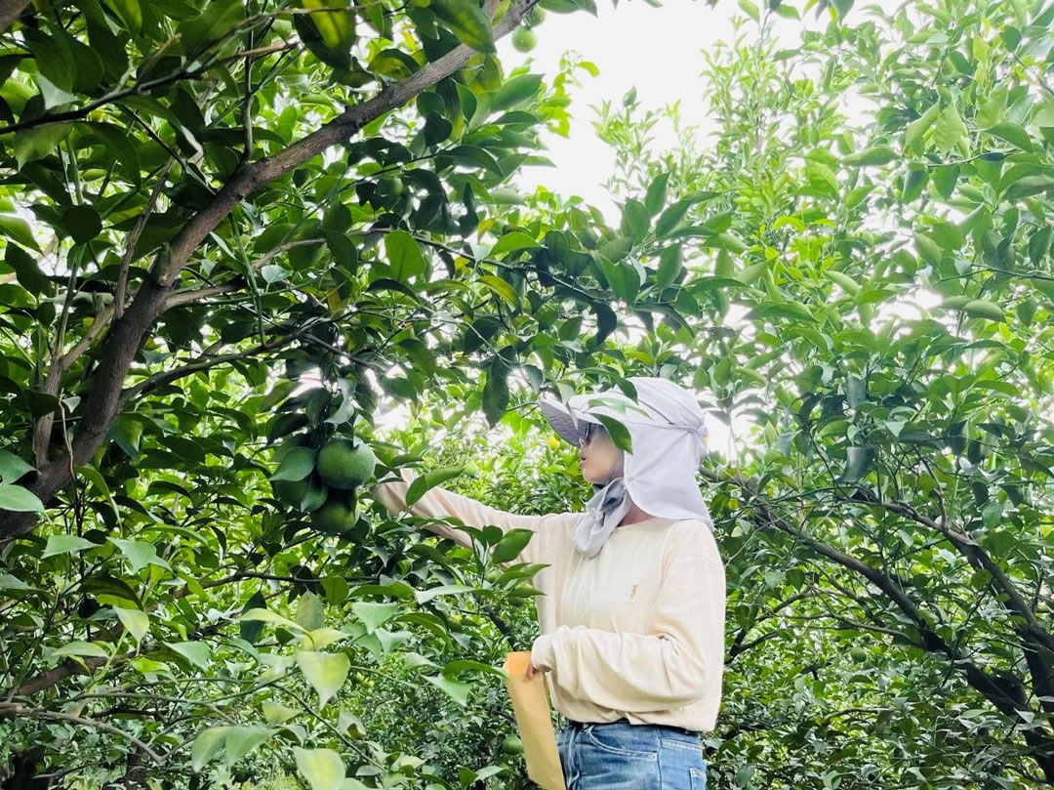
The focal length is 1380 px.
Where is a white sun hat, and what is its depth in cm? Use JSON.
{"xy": [648, 455], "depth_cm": 289.4}
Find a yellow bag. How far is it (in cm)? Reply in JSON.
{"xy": [534, 722], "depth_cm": 266.8}
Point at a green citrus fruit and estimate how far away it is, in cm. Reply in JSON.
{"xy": [344, 463], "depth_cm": 233.3}
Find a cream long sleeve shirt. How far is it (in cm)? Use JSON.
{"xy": [614, 610], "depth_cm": 283.3}
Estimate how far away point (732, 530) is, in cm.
363.2
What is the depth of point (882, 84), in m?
3.453
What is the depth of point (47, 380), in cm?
221.8
